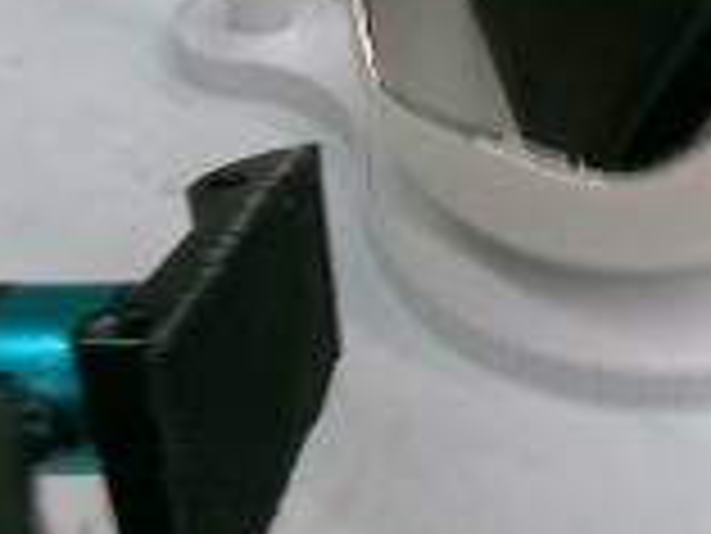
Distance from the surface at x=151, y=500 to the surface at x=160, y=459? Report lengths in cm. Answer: 0.4 cm
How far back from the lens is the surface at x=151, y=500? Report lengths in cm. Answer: 8.2 cm
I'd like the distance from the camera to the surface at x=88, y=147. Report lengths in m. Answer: 0.331 m
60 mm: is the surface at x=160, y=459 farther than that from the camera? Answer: Yes
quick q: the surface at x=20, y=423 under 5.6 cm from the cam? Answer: No
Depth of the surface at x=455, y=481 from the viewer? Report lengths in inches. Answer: 9.0 in
